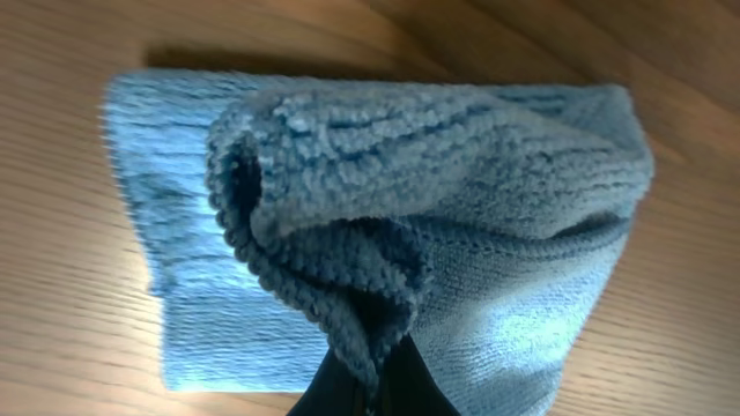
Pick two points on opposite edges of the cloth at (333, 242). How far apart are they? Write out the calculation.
True span ≈ 17.2 cm
Edge pixels: (139, 236), (620, 252)
Apparent span = sqrt((620 - 139)^2 + (252 - 236)^2) = 481 px
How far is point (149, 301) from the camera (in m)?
0.150
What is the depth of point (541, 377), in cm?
15.8
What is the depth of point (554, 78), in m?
0.131
